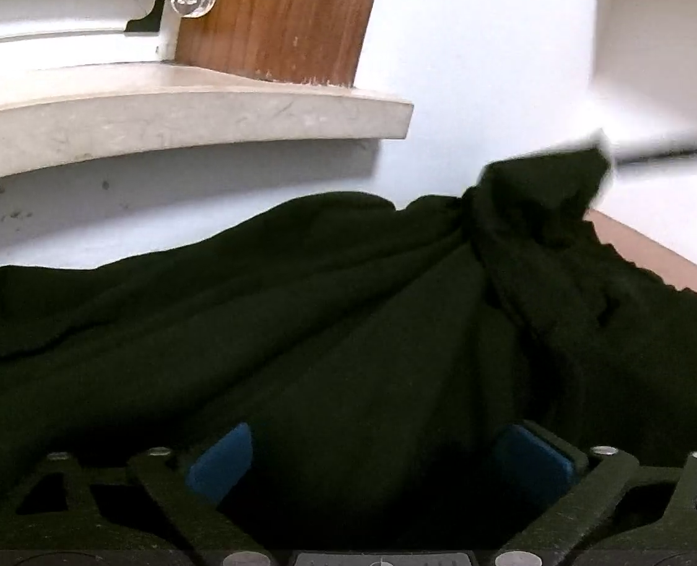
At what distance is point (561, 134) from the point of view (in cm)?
63.2

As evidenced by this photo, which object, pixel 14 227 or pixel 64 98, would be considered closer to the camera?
pixel 64 98

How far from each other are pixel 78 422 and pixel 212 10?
0.763ft

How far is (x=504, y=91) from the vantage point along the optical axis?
0.448m

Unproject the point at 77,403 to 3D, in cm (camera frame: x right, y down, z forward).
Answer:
(-9.3, 4.0, 13.4)

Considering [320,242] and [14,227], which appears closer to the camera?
[14,227]

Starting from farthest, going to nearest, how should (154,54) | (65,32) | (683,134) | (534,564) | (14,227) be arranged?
(683,134) > (154,54) > (65,32) > (14,227) > (534,564)

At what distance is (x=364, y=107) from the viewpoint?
0.859 feet

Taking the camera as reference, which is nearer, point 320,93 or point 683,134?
point 320,93

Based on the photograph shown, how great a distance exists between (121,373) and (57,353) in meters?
0.038

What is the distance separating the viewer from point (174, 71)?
226 millimetres

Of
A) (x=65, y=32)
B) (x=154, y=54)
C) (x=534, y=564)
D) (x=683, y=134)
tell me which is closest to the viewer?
(x=534, y=564)

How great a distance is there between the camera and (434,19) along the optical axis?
1.043 ft

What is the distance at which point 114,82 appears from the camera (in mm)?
174

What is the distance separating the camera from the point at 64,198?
190 mm

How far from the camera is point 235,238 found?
0.245m

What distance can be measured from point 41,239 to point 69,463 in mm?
149

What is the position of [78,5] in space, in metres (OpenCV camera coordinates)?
(-0.168, -0.171, 0.209)

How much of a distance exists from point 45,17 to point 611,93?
30.21 inches

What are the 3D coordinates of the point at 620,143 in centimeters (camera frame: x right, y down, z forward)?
(44.6, -24.0, 64.7)

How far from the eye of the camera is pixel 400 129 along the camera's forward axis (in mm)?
297

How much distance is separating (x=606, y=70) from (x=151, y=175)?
2.382ft

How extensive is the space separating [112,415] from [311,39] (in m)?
0.214
